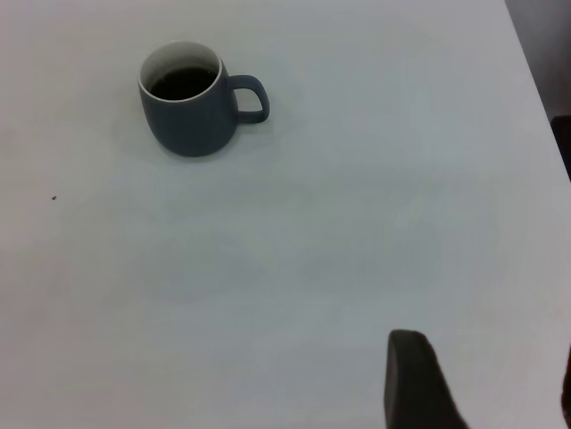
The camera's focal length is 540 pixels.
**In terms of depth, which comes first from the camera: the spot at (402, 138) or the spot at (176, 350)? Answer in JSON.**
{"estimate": "spot at (176, 350)"}

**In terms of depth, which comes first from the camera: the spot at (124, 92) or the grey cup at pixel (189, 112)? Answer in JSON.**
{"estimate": "grey cup at pixel (189, 112)"}

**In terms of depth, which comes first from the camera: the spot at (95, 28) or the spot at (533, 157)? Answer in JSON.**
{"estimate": "spot at (533, 157)"}

